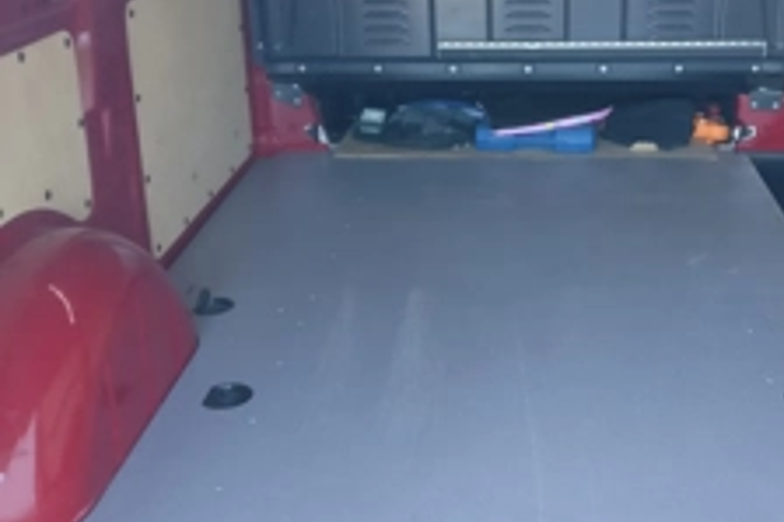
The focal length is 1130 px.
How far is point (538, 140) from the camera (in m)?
3.494
